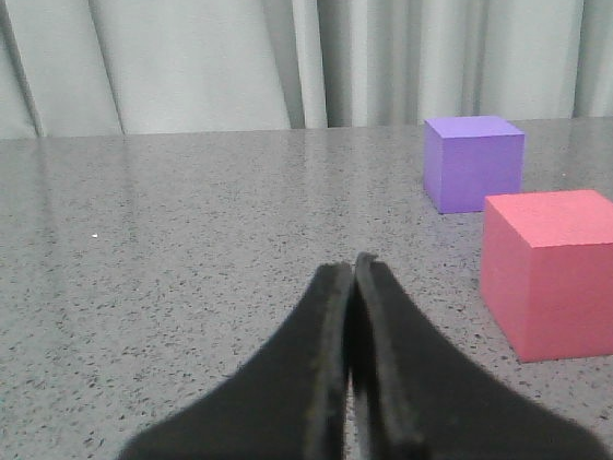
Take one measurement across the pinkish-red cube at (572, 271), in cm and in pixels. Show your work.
True span ≈ 8.1 cm
Opposite edges: (568, 192), (577, 356)
Apparent span = √((577 − 568)² + (356 − 192)²) = 164 px
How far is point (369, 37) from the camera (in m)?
0.635
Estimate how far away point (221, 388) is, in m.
0.069
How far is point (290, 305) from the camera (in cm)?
29.4
